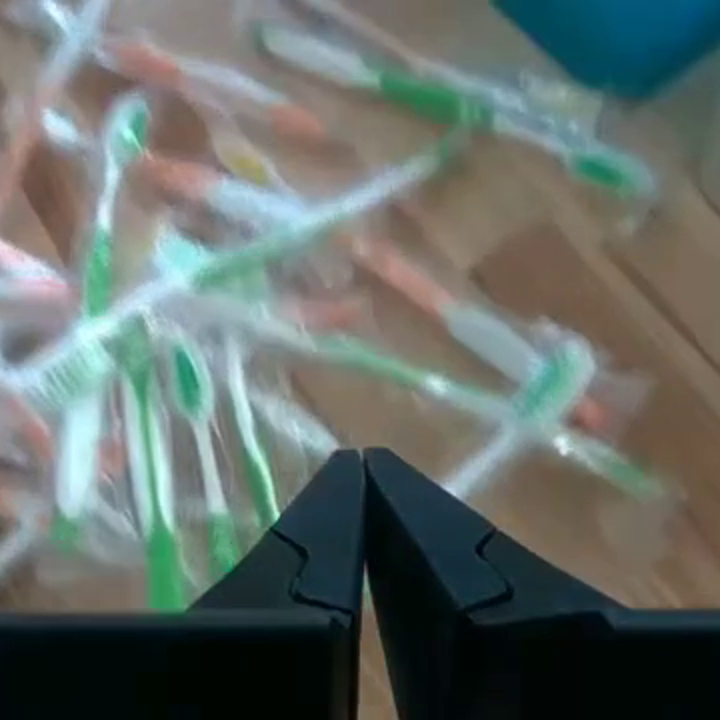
Which of left or right would make the claim 'the toothbrush at (197, 393) isn't on the gripper's ___' the truth, judging by the camera view?

right

To set a sponge in the opposite half of the image from the toothbrush at (197, 393), should the robot put it in the right or left half?

right

